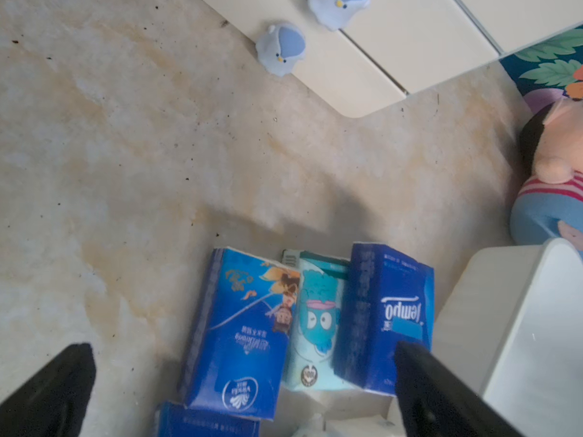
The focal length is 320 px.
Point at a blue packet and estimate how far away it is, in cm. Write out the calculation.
Pixel: (386, 310)
Endpoints: (341, 312), (432, 326)
Apparent span = sqrt((432 - 341)^2 + (326 - 312)^2) = 92 px
Physical span: about 5.4 cm
Depth = focal length * physical span / apparent span = 320 * 5.4 / 92 = 18.8 cm
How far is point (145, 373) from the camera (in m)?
0.17
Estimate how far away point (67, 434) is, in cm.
8.3
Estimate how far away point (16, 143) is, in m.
0.16
